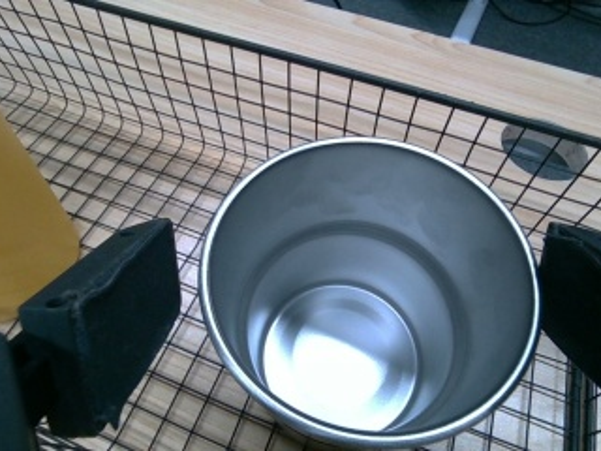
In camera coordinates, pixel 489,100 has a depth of 10.0 in.
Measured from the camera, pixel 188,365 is 6.5 in away.
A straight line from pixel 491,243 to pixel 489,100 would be 7.1 in long.
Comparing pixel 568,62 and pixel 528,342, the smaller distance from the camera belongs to pixel 528,342.
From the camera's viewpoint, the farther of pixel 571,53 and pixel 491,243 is pixel 571,53.
